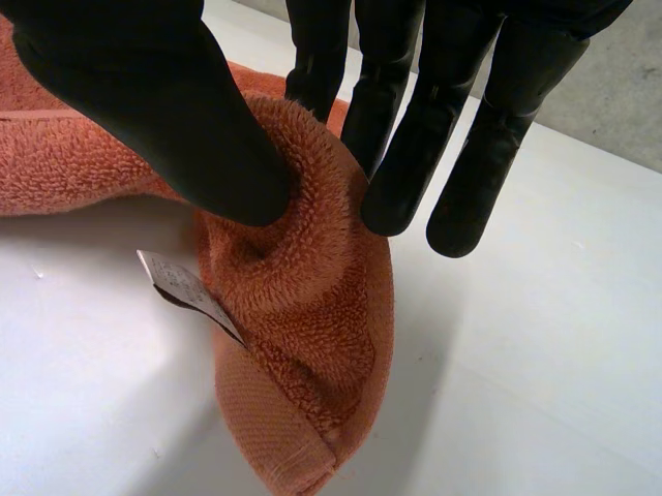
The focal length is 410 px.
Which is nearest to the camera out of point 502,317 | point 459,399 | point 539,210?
point 459,399

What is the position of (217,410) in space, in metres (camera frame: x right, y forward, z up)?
(-0.036, 0.133, -0.055)

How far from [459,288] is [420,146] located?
0.128 metres

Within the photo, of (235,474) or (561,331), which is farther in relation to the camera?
(561,331)

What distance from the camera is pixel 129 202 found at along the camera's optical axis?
19.4 cm

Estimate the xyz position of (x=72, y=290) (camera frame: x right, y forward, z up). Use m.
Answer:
(-0.096, 0.153, -0.018)

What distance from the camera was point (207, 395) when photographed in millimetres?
137

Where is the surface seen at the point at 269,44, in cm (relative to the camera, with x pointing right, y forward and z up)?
(-7.8, 54.9, 27.1)

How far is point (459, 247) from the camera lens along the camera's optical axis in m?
0.119

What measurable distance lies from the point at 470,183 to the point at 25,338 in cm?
15.1

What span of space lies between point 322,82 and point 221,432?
123 mm

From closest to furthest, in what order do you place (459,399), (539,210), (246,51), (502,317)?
(459,399) < (502,317) < (539,210) < (246,51)

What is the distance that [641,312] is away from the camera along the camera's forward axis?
0.835 ft

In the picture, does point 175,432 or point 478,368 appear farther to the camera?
point 478,368

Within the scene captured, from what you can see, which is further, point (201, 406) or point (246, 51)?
point (246, 51)

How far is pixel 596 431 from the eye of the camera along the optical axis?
0.570 feet

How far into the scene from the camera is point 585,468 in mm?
159

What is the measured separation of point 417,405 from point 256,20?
667 millimetres

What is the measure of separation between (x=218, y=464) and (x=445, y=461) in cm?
7.9

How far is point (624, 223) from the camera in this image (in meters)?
0.370

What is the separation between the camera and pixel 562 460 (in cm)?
15.9

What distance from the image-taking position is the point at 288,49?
1.852 ft

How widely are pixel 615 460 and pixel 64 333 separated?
8.61 inches
